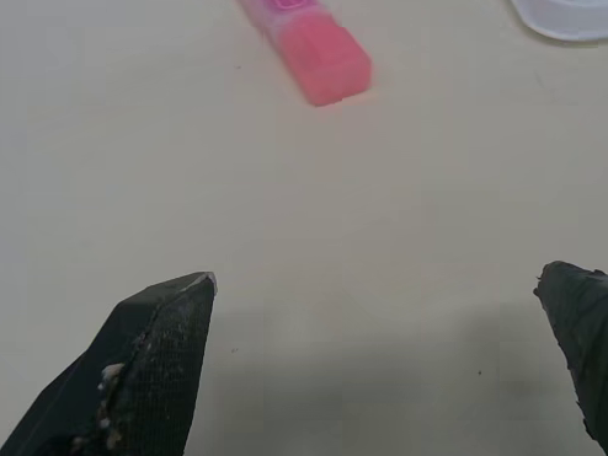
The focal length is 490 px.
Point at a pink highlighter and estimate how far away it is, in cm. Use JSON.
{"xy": [324, 58], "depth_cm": 17.3}
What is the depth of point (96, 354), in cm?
6.6
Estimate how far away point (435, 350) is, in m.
0.12
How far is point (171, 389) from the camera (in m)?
0.08
